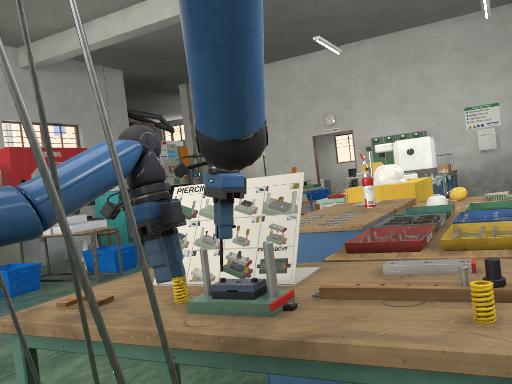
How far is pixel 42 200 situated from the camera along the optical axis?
64.8 cm

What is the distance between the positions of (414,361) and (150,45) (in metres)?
10.259

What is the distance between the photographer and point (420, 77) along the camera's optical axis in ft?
35.929

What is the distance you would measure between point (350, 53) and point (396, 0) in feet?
8.914

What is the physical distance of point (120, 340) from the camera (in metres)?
0.924

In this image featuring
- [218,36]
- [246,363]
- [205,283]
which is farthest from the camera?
[205,283]

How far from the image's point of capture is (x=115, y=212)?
2.693 ft

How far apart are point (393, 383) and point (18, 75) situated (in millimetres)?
10135

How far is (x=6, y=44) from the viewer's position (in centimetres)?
894.4

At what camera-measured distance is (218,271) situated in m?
1.208

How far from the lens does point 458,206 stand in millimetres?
2441

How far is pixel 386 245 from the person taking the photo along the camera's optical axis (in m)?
1.375

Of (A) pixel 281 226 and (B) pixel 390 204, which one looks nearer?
(A) pixel 281 226

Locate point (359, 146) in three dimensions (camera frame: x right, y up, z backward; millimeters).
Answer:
(2610, 1147, -11753)

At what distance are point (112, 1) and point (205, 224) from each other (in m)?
7.327

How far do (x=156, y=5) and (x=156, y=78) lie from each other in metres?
5.597

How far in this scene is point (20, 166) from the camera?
7430 mm

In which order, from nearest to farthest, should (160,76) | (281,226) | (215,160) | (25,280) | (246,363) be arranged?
1. (215,160)
2. (246,363)
3. (281,226)
4. (25,280)
5. (160,76)

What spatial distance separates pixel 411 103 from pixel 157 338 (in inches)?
440.24

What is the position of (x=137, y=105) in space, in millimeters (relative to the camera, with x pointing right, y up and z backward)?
(-4234, 3091, -16656)

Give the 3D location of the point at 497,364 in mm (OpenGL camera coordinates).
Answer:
(315, -225, -608)

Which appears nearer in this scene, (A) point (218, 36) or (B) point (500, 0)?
(A) point (218, 36)
